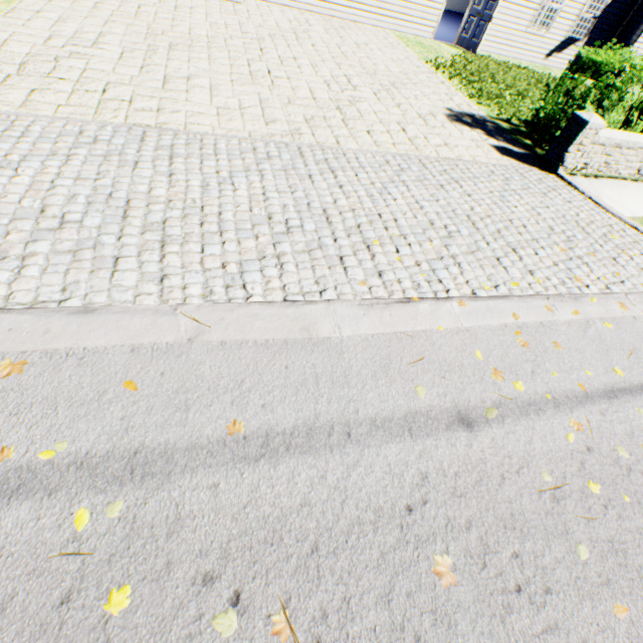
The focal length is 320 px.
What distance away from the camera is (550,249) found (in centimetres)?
450

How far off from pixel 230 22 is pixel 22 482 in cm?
1102

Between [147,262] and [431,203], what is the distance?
3747mm

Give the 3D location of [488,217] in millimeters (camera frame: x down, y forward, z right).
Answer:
(-1503, 4648, 2419)

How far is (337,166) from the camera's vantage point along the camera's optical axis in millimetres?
4773

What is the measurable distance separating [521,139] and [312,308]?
25.1ft

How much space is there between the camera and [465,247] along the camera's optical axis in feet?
13.4

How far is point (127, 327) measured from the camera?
8.20 feet

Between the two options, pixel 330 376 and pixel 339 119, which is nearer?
pixel 330 376

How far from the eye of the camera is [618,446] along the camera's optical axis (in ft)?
9.00

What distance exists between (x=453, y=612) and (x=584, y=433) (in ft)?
6.22

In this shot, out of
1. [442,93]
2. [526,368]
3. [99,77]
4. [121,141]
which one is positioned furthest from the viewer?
[442,93]

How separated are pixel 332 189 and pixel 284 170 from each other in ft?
2.34

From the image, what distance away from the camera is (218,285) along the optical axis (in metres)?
2.92

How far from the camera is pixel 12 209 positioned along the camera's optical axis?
2.95 meters

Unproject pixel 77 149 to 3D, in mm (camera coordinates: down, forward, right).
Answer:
(-2011, 3752, -2843)

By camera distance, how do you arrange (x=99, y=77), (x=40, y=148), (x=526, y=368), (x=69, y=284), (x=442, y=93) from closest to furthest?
1. (x=69, y=284)
2. (x=526, y=368)
3. (x=40, y=148)
4. (x=99, y=77)
5. (x=442, y=93)

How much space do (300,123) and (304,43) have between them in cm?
516

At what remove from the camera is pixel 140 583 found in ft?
5.41

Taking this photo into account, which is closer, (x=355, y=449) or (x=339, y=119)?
(x=355, y=449)

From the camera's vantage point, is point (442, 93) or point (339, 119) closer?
point (339, 119)

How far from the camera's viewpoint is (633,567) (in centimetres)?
218

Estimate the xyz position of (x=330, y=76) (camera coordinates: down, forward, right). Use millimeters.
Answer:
(-5606, 7367, 196)
